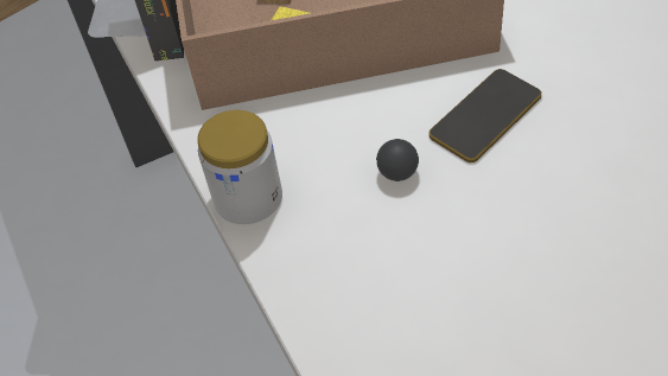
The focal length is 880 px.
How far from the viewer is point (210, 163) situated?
945 millimetres

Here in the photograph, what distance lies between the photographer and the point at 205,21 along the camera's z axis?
123.9 centimetres

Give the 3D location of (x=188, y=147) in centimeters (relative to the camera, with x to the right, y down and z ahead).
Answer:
(-18.0, -5.0, 110.2)

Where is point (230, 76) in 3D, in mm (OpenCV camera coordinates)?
(-128, -139, 1103)

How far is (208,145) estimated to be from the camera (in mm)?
946

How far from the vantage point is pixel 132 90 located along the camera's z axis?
203.2 centimetres

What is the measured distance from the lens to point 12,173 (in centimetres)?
223.3

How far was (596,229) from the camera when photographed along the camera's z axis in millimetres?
979

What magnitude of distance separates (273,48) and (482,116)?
0.27 metres

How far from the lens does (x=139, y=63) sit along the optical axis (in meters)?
1.20

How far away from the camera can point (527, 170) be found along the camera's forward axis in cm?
103.8
